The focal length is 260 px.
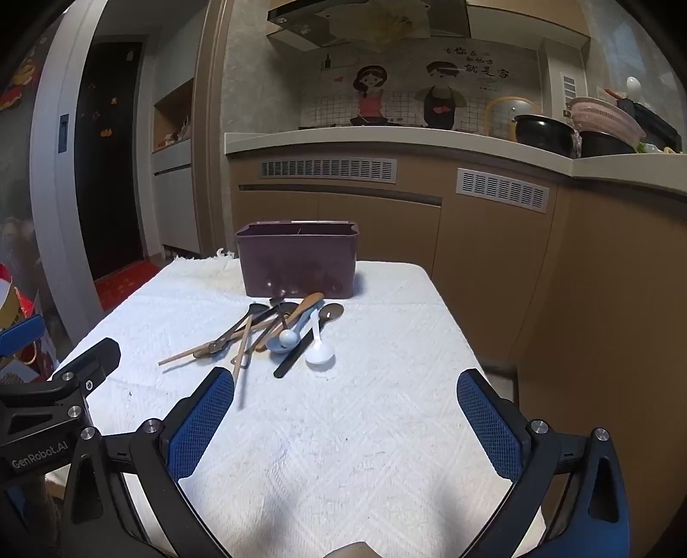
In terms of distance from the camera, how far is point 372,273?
50.7cm

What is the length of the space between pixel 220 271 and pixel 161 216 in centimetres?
198.3

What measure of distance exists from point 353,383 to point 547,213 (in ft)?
2.47

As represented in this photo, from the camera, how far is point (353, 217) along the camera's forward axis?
0.90 m

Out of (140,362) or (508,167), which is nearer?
(140,362)

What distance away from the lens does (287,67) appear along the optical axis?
112.2 cm

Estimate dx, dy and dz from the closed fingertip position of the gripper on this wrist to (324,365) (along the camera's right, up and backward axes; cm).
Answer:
(-2.3, -4.7, -15.7)

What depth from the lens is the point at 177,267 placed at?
0.52m

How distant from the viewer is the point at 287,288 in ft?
1.35

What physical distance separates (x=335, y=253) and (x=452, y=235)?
53.7cm

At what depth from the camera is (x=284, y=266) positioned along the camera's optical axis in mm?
394

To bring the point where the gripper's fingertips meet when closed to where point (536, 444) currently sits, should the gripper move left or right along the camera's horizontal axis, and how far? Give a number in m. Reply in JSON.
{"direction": "right", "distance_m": 0.056}

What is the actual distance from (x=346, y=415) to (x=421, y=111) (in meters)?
1.41

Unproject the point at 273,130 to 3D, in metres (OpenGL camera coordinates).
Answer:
(-0.393, 0.896, -1.239)

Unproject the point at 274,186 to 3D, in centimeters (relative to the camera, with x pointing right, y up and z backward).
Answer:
(-28.8, 42.9, -100.3)

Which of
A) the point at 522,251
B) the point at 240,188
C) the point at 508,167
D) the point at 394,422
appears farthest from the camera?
the point at 240,188

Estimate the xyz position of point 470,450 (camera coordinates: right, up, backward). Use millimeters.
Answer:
(111, -141, -183)

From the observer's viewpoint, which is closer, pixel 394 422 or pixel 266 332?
pixel 394 422

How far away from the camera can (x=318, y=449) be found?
0.19 m

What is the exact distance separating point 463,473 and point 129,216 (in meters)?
2.67

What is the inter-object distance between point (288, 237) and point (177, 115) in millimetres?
2391

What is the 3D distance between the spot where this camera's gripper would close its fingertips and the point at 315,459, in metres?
0.12

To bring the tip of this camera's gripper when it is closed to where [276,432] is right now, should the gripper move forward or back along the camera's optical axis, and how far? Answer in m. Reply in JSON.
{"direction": "forward", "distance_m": 0.075}

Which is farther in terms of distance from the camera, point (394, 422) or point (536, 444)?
point (394, 422)

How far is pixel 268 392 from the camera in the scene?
0.24 m

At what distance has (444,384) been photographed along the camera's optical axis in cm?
26.0

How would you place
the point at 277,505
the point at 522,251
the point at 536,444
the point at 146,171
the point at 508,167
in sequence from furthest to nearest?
the point at 146,171 → the point at 522,251 → the point at 508,167 → the point at 277,505 → the point at 536,444
